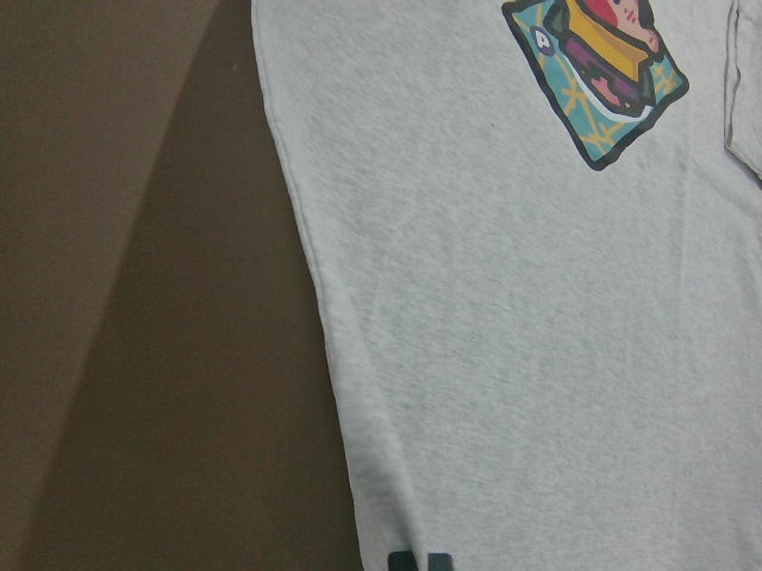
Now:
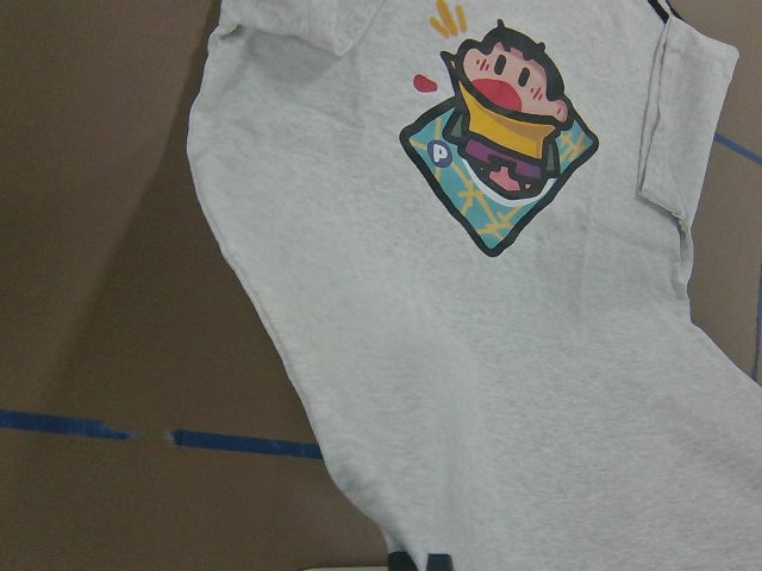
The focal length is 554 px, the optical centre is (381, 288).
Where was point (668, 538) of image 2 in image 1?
out of view
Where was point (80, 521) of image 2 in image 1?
out of view
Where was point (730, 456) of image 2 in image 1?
out of view
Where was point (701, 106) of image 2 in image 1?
out of view
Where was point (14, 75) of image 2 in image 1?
out of view
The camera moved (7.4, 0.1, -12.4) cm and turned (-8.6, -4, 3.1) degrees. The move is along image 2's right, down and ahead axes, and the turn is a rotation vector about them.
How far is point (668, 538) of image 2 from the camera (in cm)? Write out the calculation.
Same point in image 1: out of view, so can't triangulate
Estimated depth ≈ 40.3 cm
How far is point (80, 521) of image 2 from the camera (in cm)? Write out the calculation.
Same point in image 1: out of view, so can't triangulate
Estimated depth ≈ 31.9 cm
